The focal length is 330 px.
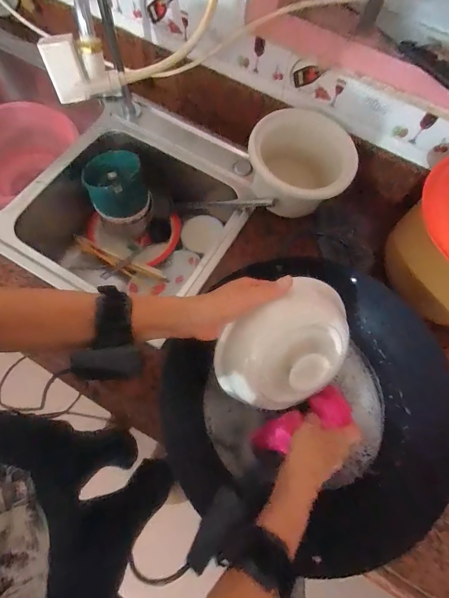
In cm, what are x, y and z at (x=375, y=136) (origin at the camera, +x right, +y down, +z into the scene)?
(26.5, -28.6, 58.2)

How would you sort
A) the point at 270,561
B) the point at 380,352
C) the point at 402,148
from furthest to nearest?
the point at 402,148
the point at 380,352
the point at 270,561

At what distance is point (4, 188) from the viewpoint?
33.15 inches

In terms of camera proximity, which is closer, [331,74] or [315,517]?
[315,517]

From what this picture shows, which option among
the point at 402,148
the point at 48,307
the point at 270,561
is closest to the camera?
the point at 270,561

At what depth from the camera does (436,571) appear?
1.434 ft

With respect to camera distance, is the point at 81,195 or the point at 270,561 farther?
the point at 81,195

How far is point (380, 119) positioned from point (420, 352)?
1.274ft

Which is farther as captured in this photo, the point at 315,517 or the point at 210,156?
the point at 210,156

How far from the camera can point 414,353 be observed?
47.1cm

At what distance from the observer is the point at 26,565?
278 millimetres

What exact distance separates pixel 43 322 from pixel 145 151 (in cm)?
50.1

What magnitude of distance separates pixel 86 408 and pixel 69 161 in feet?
1.642

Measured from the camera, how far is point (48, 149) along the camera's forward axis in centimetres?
87.9

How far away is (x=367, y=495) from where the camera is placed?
426 mm

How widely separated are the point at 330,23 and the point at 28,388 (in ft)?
2.706

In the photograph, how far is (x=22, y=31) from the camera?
792 mm

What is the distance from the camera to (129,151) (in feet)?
2.300

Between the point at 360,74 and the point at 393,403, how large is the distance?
0.513 m

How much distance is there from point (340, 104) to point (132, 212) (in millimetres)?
469

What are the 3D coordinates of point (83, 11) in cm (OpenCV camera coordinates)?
(-18.3, -37.3, 42.9)

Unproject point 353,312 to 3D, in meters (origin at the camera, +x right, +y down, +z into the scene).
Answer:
(0.196, 0.021, 0.503)

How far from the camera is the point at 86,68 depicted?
1.440 feet
